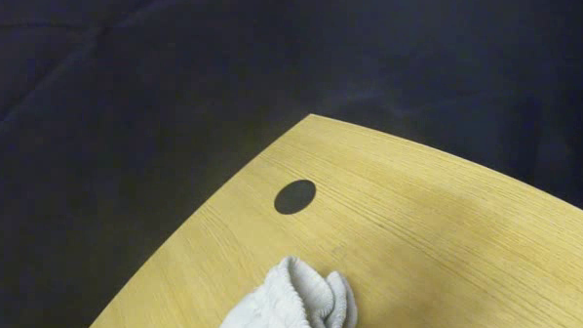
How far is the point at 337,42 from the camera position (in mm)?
416

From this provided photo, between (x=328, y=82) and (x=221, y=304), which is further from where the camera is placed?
(x=328, y=82)

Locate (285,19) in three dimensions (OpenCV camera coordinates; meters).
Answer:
(-0.012, -0.213, 0.358)

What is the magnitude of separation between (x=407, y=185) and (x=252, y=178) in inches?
8.05

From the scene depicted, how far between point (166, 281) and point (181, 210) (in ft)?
0.398

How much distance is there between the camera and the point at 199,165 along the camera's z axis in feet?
1.308

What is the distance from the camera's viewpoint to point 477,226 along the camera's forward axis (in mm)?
200

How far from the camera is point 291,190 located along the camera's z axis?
13.42 inches

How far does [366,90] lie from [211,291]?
41.1cm

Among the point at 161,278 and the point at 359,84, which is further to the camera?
the point at 359,84

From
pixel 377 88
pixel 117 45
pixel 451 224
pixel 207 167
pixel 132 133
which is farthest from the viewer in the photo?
pixel 377 88

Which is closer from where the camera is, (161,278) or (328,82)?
(161,278)

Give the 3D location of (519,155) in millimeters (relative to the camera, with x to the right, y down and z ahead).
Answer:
(443, -53, 505)

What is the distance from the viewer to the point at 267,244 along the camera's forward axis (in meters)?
0.287

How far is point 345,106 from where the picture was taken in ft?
1.629

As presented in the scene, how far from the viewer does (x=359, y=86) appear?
19.15 inches

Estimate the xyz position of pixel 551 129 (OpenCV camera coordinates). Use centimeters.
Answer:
(49.1, -12.3, 45.5)

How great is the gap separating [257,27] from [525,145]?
20.69 inches

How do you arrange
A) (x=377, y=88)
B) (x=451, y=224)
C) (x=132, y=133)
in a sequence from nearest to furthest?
(x=451, y=224)
(x=132, y=133)
(x=377, y=88)

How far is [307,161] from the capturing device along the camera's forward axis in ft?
1.227

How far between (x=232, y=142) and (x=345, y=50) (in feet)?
0.724

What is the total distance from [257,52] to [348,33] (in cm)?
14.1

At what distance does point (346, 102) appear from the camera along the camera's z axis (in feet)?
1.609
